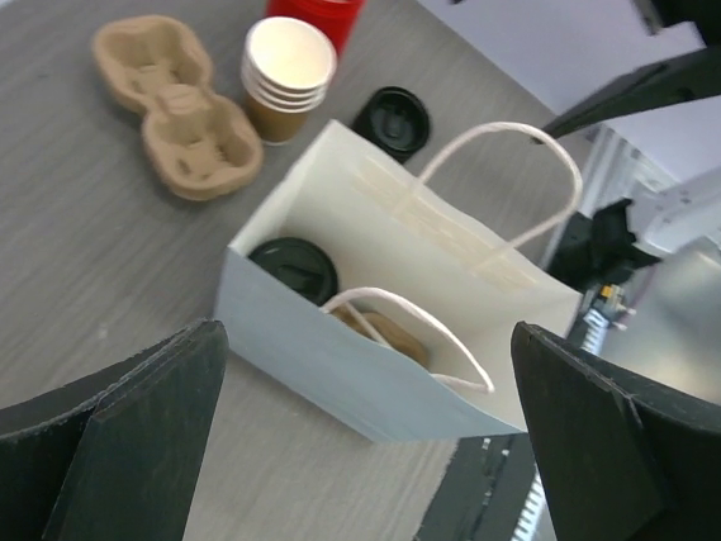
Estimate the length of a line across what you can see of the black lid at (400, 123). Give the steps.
Actual size ≈ 8.7 cm
Opposite edges: (367, 101), (426, 141)
Size in pixels = √((426 - 367)² + (141 - 101)²) = 71 px
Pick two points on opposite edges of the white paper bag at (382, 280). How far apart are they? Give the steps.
Actual size ≈ 23.3 cm
Opposite edges: (222, 280), (559, 282)
Size in pixels = √((559 - 222)² + (282 - 280)²) = 337 px
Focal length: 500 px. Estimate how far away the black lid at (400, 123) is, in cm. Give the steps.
Distance from the camera = focal length · actual size / size in pixels = 500 · 8.7 / 71 = 61.3 cm
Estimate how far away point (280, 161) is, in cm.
60.8
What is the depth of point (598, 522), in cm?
9.3
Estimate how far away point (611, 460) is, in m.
0.09
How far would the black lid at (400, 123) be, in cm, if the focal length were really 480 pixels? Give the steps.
Distance from the camera = focal length · actual size / size in pixels = 480 · 8.7 / 71 = 58.8 cm
